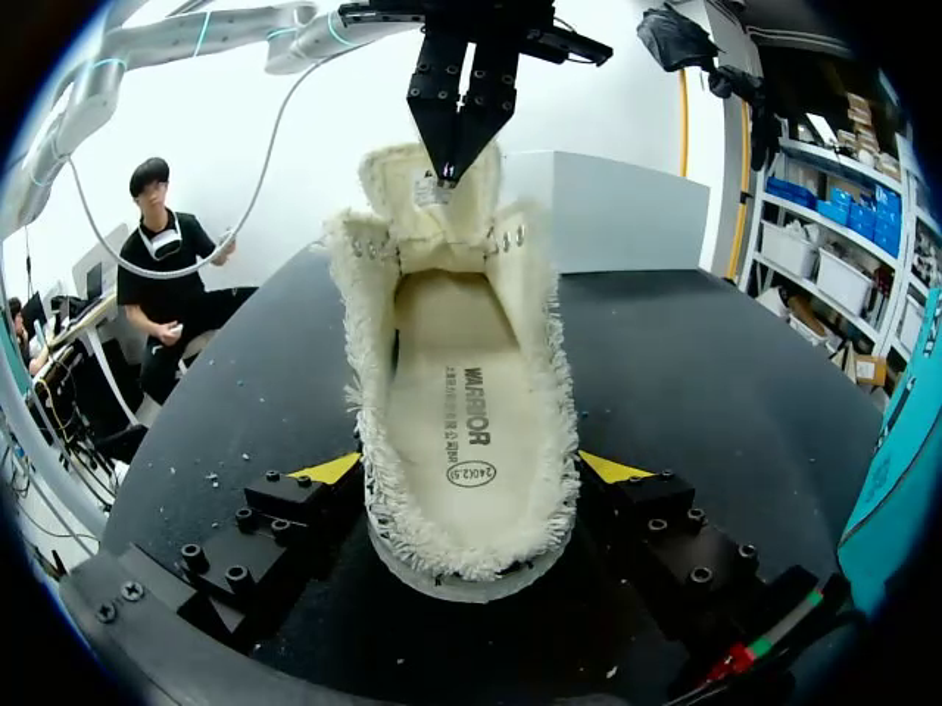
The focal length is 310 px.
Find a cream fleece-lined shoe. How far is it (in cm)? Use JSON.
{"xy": [443, 275], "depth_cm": 19.5}
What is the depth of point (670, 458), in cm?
12.5
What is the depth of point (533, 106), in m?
1.207
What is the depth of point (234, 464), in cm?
12.1
